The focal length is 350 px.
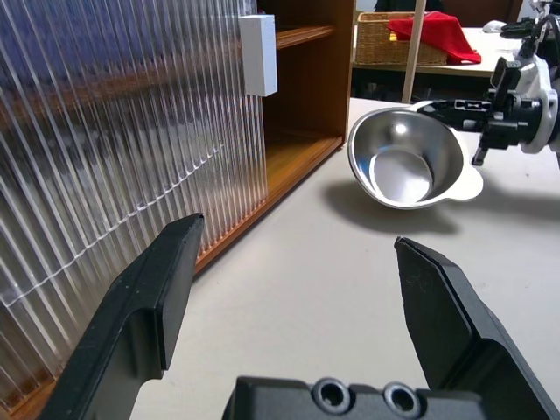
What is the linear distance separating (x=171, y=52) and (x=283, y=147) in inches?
10.67

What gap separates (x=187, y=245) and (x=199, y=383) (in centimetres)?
16.8

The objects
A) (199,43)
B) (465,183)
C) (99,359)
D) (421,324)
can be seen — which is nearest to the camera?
(99,359)

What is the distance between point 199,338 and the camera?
0.812ft

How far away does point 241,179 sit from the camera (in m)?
0.31

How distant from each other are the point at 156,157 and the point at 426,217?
0.28 meters

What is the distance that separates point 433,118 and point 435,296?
33.9cm

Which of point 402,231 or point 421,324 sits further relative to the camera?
point 402,231

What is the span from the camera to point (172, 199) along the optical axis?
0.25 m

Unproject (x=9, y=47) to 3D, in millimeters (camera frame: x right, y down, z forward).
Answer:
(-115, -70, 144)

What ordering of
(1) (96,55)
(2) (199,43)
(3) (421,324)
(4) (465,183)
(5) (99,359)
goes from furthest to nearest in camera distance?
(4) (465,183) → (2) (199,43) → (1) (96,55) → (3) (421,324) → (5) (99,359)

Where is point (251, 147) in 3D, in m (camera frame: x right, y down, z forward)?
(-0.025, -0.058, 0.311)

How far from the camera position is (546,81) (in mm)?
344

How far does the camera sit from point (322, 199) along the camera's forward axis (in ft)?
1.31

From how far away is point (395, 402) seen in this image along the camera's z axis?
0.197ft

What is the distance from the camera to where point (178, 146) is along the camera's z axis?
23.9 centimetres

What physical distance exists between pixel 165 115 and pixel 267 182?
149 mm

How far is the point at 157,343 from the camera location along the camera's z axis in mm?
71

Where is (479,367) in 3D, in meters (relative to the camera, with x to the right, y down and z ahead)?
(0.042, 0.033, 0.071)

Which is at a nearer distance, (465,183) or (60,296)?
(60,296)

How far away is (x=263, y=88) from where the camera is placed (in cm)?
26.9

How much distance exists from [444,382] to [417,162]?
342 mm

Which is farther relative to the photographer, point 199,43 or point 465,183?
point 465,183
